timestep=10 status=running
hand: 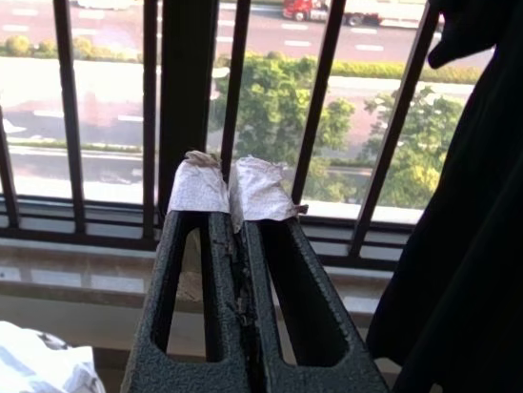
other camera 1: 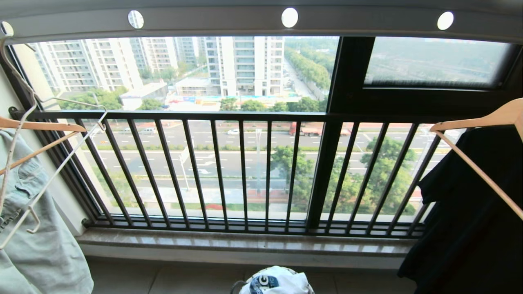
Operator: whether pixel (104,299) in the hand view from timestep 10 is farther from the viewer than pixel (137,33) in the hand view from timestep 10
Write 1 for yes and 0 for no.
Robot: 1
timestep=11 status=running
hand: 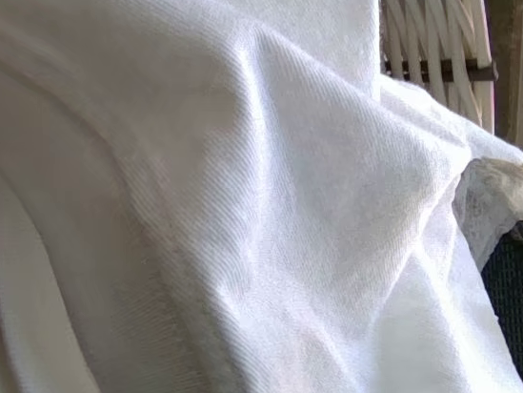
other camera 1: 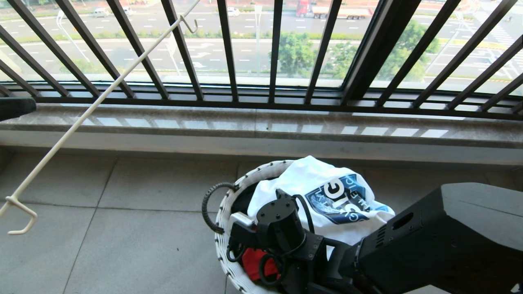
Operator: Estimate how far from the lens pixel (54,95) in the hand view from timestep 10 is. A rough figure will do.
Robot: 101 cm
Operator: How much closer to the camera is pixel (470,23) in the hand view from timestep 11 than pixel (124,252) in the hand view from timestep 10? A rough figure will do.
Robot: 98 cm
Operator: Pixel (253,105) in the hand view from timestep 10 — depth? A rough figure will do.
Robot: 103 cm
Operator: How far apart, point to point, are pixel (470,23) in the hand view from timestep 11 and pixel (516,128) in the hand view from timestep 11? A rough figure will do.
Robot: 22 cm
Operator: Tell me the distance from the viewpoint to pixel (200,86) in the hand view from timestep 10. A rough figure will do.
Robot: 100 cm
